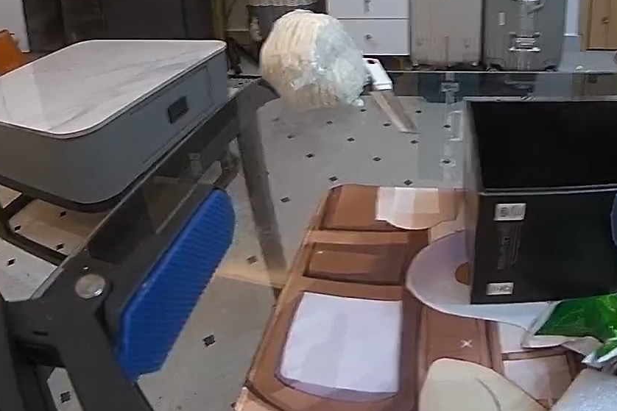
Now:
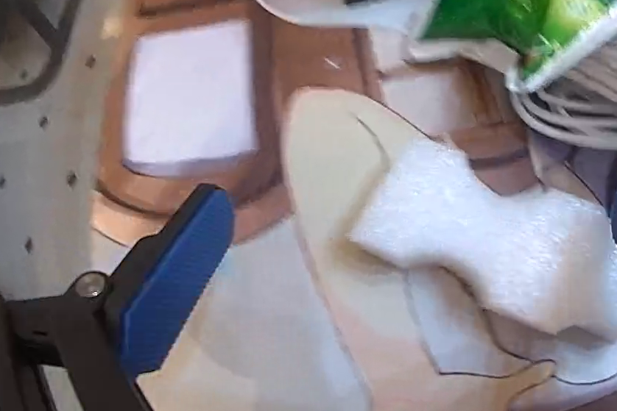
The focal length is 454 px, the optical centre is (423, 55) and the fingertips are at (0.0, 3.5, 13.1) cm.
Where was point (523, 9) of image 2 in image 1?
[610, 312]
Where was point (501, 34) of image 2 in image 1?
[593, 332]
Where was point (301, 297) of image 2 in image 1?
out of view
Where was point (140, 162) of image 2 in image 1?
[292, 379]
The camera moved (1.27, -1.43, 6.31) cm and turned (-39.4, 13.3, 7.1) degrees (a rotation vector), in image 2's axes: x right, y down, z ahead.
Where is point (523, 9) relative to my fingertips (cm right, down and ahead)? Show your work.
Same point in image 1: (610, 312)
Lens distortion: too large to triangulate
Depth ≈ 13.1 cm
Right of the camera = (x - centre x) × depth / focal length = (523 - 423) × 13.1 / 454 = 2.9 cm
Down from the camera = (y - centre y) × depth / focal length = (9 - 55) × 13.1 / 454 = -1.3 cm
Offset = (right, down, depth) - fingertips = (2.9, -1.3, 13.1) - (0.0, 3.5, 13.1) = (2.9, -4.8, 0.0) cm
Between the fingers? no
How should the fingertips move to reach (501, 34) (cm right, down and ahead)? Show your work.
Same point in image 1: (593, 332)
Lens distortion: too large to triangulate
Depth ≈ 14.0 cm
Right of the camera = (x - centre x) × depth / focal length = (501 - 423) × 14.0 / 454 = 2.4 cm
Down from the camera = (y - centre y) × depth / focal length = (34 - 55) × 14.0 / 454 = -0.6 cm
Offset = (right, down, depth) - fingertips = (2.4, -0.6, 14.0) - (0.0, 3.5, 13.1) = (2.4, -4.1, 0.9) cm
Between the fingers? no
